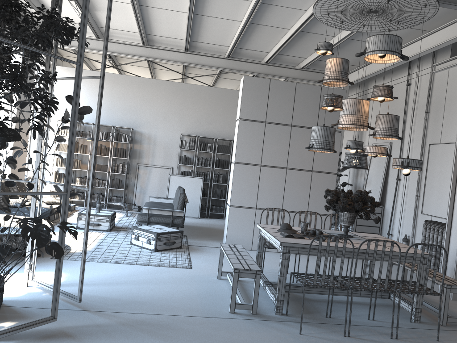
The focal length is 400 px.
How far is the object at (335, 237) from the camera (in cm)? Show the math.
Endpoints: (330, 237), (343, 237)
Actual size ≈ 16.5 cm
Size in the image = 343 - 330 = 13 px
Distance = focal length × actual size / size in the image = 400 × 16.5 / 13 = 507.7 cm
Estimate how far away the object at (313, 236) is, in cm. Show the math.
Endpoints: (296, 235), (328, 236)
Actual size ≈ 39.7 cm
Size in the image = √((328 - 296)² + (236 - 235)²) = 32 px
Distance = focal length × actual size / size in the image = 400 × 39.7 / 32 = 496.3 cm
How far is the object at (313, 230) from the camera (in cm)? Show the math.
Endpoints: (306, 232), (323, 232)
Actual size ≈ 22.4 cm
Size in the image = 323 - 306 = 17 px
Distance = focal length × actual size / size in the image = 400 × 22.4 / 17 = 527.1 cm
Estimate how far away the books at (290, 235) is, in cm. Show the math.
Endpoints: (280, 234), (303, 236)
Actual size ≈ 27.9 cm
Size in the image = √((303 - 280)² + (236 - 234)²) = 23 px
Distance = focal length × actual size / size in the image = 400 × 27.9 / 23 = 485.2 cm
